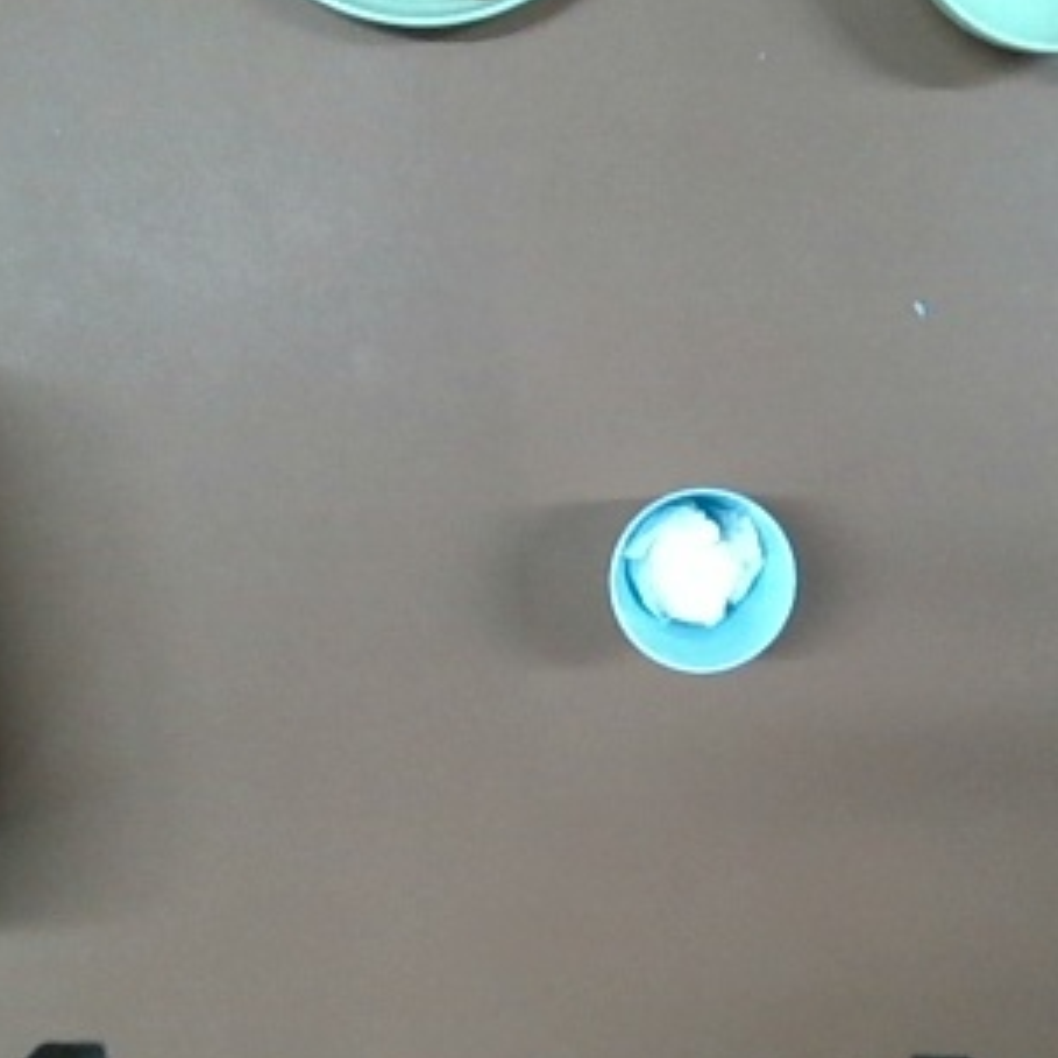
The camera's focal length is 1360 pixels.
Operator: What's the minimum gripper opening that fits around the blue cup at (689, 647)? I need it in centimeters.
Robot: About 8 cm.
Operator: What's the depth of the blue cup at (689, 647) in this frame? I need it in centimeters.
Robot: It's 59 cm away.
